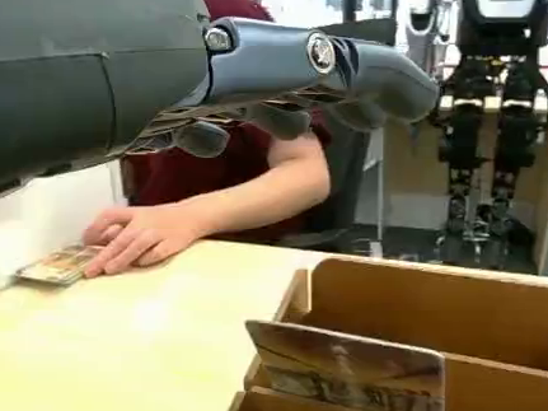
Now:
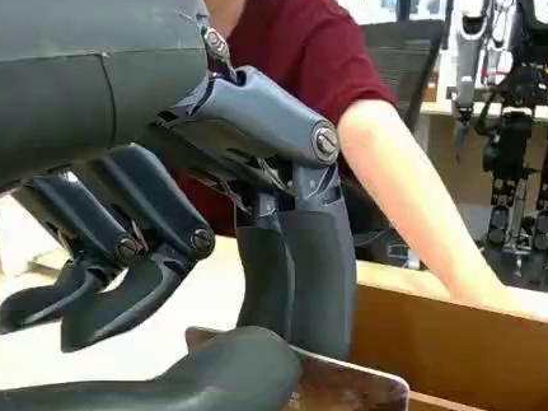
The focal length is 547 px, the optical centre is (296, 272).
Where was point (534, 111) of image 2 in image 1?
[484, 102]
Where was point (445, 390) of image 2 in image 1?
[458, 348]
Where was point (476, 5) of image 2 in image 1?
[422, 2]
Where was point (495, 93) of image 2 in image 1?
[445, 86]
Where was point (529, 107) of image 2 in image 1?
[479, 98]
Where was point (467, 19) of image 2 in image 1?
[414, 16]
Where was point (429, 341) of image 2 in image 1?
[442, 312]
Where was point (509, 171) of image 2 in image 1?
[462, 161]
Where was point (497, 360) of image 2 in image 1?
[503, 324]
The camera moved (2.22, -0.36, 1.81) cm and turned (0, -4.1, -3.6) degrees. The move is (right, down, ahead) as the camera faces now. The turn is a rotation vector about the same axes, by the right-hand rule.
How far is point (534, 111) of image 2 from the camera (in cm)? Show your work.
In image 1: (484, 102)
Lens distortion: small
With the camera's turn undone = (484, 102) rotated by (0, 4.1, 3.6) degrees = (540, 111)
Parallax in x = 540 - 534 = 6 px, too small to triangulate
Estimated depth ~ 171.4 cm
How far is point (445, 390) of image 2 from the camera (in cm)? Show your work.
In image 1: (458, 348)
Lens distortion: small
With the camera's turn undone = (458, 348) rotated by (0, 4.1, 3.6) degrees = (496, 361)
Parallax in x = 496 - 445 = 51 px
Pixels from centre = 496 - 296 = 200 px
Depth = (focal length * move right - pixels from centre * move ahead) / parallax = (547 * 2.22 - 200 * 1.81) / 51 = (1214.34 - 362) / 51 = 852.34 / 51 = 16.7 cm
